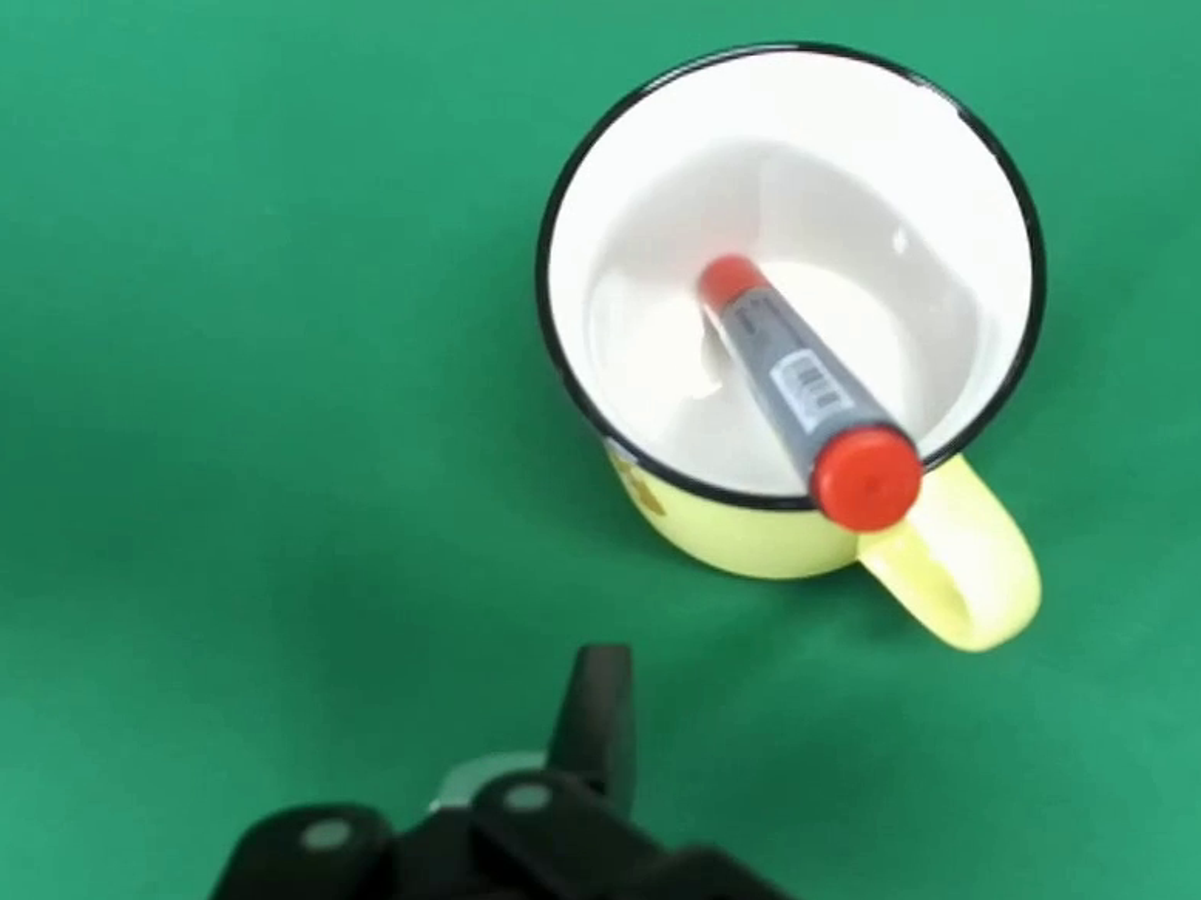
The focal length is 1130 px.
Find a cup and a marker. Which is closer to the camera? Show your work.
Cup: at (791, 156), depth ≈ 24.5 cm
Marker: at (852, 453), depth ≈ 17.8 cm
Comparison: 17.8 < 24.5
Closer to the camera: marker
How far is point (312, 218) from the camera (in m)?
0.309
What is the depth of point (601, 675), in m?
0.144
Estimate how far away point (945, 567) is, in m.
0.210
